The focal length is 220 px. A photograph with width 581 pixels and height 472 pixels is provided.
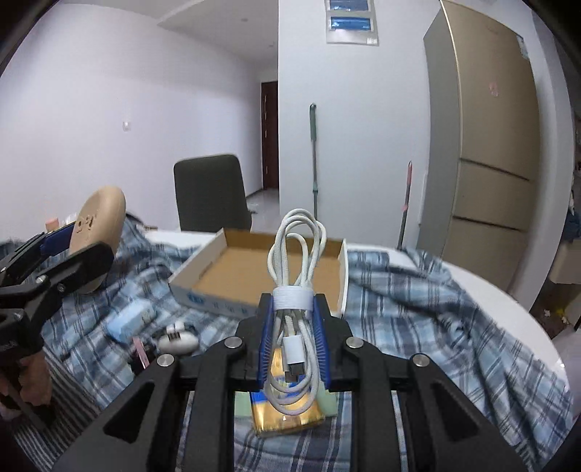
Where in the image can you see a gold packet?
(286, 417)

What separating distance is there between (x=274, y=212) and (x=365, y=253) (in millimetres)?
2752

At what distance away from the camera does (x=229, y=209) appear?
117.3cm

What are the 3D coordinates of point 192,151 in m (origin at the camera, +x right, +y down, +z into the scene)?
(-1.122, -1.056, 2.256)

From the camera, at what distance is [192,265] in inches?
13.36

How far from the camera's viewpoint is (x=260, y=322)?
0.304 ft

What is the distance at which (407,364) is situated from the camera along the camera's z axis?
0.067 meters

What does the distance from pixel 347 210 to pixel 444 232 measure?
65.8 cm

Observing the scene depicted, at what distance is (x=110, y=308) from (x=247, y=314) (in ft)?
0.771

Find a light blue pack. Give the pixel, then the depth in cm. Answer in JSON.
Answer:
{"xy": [131, 319], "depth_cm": 22.3}

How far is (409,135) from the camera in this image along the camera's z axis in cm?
108.1

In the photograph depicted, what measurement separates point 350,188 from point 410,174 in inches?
18.11

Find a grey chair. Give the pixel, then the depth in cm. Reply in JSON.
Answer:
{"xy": [211, 192], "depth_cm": 107.5}

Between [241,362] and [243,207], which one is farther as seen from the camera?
[243,207]

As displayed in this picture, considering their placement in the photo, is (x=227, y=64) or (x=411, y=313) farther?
(x=227, y=64)

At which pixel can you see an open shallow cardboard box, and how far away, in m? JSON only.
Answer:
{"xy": [218, 297], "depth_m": 0.263}

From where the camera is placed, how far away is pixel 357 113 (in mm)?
1126

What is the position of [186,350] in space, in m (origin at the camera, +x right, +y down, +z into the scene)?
(-0.114, 0.119, 0.207)

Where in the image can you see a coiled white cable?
(296, 253)

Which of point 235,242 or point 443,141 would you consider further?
point 443,141

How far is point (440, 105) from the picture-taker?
78.4 centimetres

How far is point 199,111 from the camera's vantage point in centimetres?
218.5
